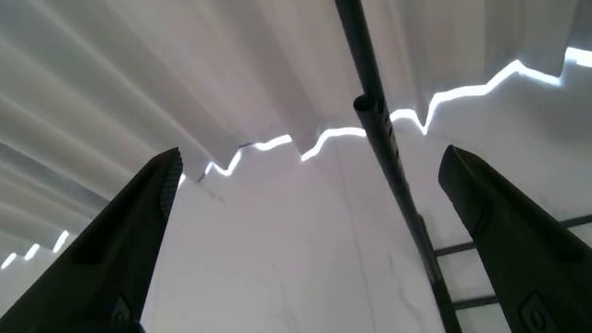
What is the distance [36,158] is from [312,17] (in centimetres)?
104.7

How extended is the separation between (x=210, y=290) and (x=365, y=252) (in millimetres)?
529

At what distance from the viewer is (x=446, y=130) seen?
1.100 meters

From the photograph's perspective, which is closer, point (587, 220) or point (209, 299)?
point (587, 220)

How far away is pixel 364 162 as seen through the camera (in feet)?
3.802

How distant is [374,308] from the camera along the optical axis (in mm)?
907

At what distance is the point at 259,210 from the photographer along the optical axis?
120.9 cm

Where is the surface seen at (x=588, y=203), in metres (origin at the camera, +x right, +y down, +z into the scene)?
(0.720, 0.092, 0.852)

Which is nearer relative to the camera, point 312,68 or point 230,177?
point 312,68

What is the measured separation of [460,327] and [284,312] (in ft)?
1.532

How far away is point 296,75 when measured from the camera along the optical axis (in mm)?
1090

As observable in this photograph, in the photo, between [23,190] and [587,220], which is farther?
[23,190]

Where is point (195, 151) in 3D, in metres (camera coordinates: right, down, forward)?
(-0.388, -0.055, 1.271)

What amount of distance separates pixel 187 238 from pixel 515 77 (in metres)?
1.262

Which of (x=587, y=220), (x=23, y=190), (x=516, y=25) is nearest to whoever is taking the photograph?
(x=587, y=220)

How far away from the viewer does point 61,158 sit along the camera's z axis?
117.5 cm

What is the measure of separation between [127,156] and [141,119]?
0.191 meters

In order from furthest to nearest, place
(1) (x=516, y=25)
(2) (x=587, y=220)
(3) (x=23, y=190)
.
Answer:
(3) (x=23, y=190)
(1) (x=516, y=25)
(2) (x=587, y=220)

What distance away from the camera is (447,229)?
94.8cm

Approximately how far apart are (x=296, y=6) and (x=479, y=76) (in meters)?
0.656

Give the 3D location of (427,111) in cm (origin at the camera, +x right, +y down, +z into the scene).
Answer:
(44.1, -18.7, 116.0)

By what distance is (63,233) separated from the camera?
1.491 m

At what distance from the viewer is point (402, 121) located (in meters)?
1.177
